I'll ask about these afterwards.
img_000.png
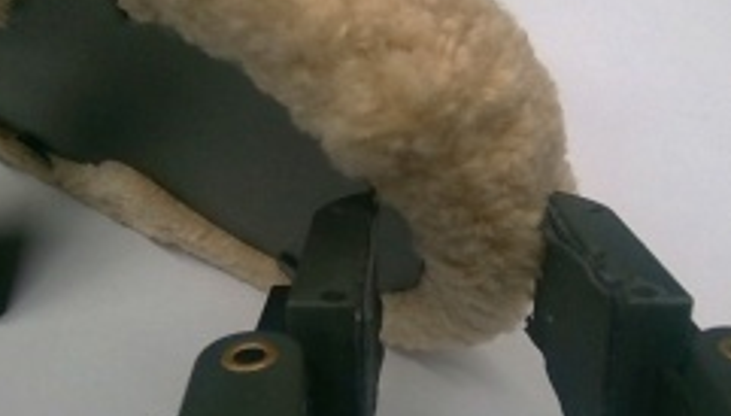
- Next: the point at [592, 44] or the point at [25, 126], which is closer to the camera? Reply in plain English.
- The point at [25, 126] is closer to the camera.
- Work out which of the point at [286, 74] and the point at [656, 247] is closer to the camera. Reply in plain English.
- The point at [286, 74], I think.
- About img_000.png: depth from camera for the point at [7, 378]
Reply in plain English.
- 16.7 centimeters.
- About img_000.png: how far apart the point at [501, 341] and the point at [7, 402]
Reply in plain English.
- That's roughly 12.2 centimeters.
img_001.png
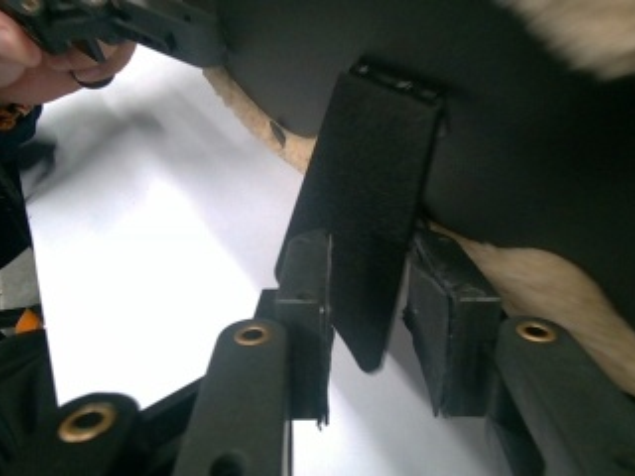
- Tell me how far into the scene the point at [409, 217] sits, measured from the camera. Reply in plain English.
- I'd say 8.8 centimeters.
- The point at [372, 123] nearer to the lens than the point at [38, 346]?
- Yes
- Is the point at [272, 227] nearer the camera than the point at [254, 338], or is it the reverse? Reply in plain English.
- Looks like the point at [254, 338].
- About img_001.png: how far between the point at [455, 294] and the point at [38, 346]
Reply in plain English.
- Approximately 32.1 centimeters.
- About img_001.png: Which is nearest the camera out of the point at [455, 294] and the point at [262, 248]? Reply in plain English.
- The point at [455, 294].
